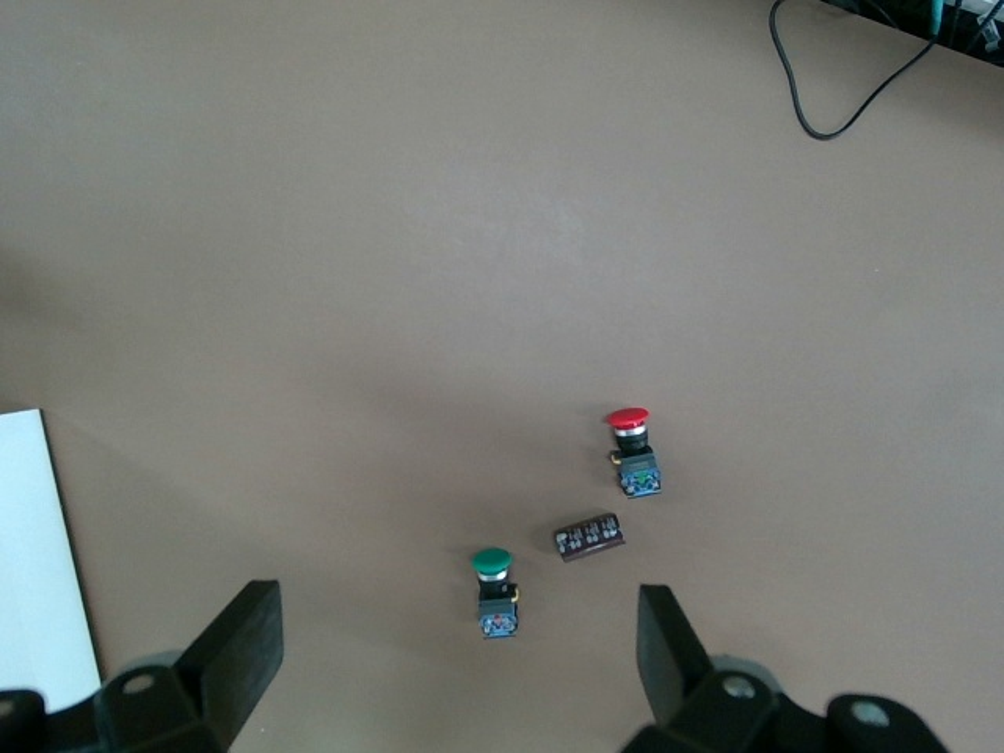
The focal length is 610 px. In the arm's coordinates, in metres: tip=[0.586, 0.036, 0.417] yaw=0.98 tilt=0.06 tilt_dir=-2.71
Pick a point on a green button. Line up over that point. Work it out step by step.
Green button: pixel (490, 560)
Spot straight below the gripper: (514, 404)
Gap right in the picture ≈ -0.024 m
Gap up in the picture ≈ -0.147 m
Picture right, in the arm's axes = (cos(yaw), sin(yaw)) = (cos(0.98), sin(0.98)) = (0.557, 0.830)
Picture up, in the arm's axes = (-sin(yaw), cos(yaw)) = (-0.830, 0.557)
Move = gap right × picture right + gap up × picture up = -0.024 × (0.557, 0.830) + (-0.147) × (-0.830, 0.557) = (0.109, -0.102) m
Target = tip + move = (0.586, 0.036) + (0.109, -0.102) = (0.695, -0.066) m
Distance to move = √(0.109² + (-0.102)²) = 0.149 m
Already lined up (within 0.02 m)? 0.149 ≥ 0.02, so no
